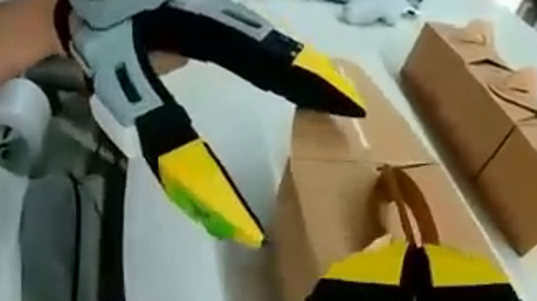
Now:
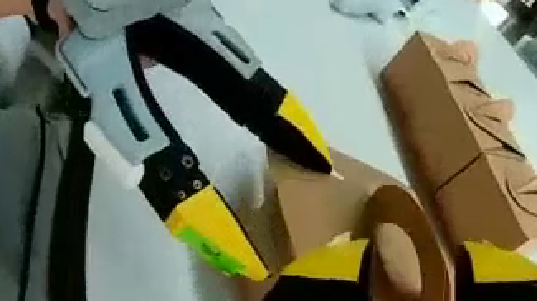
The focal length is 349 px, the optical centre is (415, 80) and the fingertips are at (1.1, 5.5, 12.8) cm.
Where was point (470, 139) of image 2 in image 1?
[500, 114]
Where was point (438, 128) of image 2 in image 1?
[466, 110]
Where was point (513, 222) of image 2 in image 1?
out of view
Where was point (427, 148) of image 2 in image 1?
[459, 133]
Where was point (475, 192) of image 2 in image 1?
[516, 167]
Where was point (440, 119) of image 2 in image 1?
[466, 102]
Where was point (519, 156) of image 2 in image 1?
out of view
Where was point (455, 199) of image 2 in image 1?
[497, 177]
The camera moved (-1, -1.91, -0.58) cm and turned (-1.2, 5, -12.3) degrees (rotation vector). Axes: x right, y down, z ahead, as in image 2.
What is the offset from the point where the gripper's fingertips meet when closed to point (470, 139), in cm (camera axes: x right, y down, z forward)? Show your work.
Same point in image 1: (500, 114)
Lens distortion: small
Without the rotation = (500, 114) rotated by (1.2, -5, 12.3) degrees = (460, 120)
Shift in y = 120 - 139 = -19 px
Pixels from centre = 120 - 80 = 40 px
Depth = (focal length * move down - pixels from centre * move ahead) / shift = (349 * (-1.91) - 40 * (-0.58)) / (-19) = (-666.59 - (-23.2)) / (-19) = -643.39 / (-19) = 33.9 cm
Right of the camera = (x - centre x) * depth / focal length = (470 - 415) * 33.9 / 349 = 5.3 cm
Down from the camera = (y - centre y) * depth / focal length = (139 - 80) * 33.9 / 349 = 5.7 cm
Offset = (right, down, depth) - fingertips = (5.3, 5.7, 33.9) - (1.1, 5.5, 12.8) = (4.2, 0.2, 21.1) cm
Between the fingers? no
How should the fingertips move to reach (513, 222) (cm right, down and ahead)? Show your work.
Same point in image 1: out of view, so can't triangulate
Depth ~ 27.7 cm
Right of the camera ~ 8.5 cm
Down from the camera ~ 12.3 cm
Offset = (right, down, depth) - fingertips = (8.5, 12.3, 27.7) - (1.1, 5.5, 12.8) = (7.4, 6.8, 14.9) cm
Between the fingers? no
